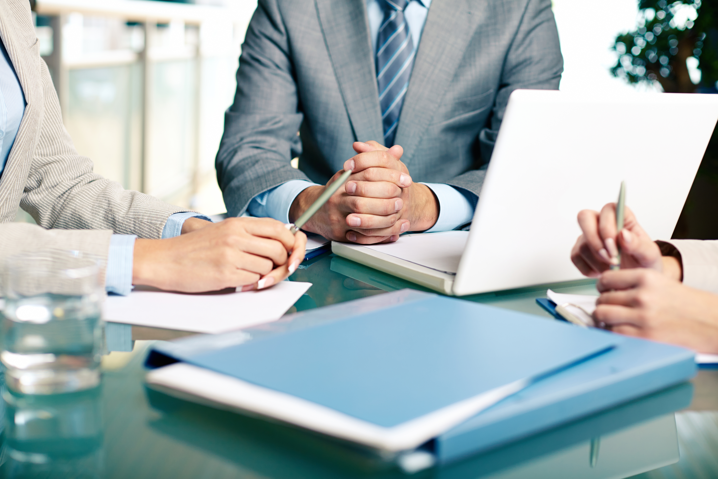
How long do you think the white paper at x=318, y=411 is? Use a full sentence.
The span of the white paper at x=318, y=411 along its longest direction is 27.5 centimeters.

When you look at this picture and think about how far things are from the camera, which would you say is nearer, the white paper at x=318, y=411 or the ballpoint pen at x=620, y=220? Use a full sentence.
Of the white paper at x=318, y=411 and the ballpoint pen at x=620, y=220, the lower depth value goes to the white paper.

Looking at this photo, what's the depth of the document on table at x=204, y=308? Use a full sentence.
The document on table at x=204, y=308 sits 95.1 centimeters from the camera.

